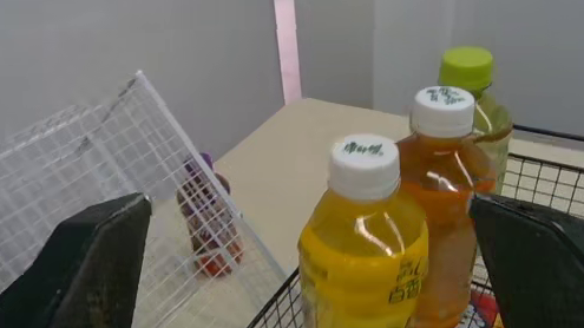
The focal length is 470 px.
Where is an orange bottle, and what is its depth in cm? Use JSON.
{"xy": [446, 166], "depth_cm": 23.9}
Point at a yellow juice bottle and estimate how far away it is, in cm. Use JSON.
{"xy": [361, 247], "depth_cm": 20.3}
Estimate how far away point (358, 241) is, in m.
0.204
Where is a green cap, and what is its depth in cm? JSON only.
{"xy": [466, 66], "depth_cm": 27.6}
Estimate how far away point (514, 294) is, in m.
0.082
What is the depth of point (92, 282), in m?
0.068
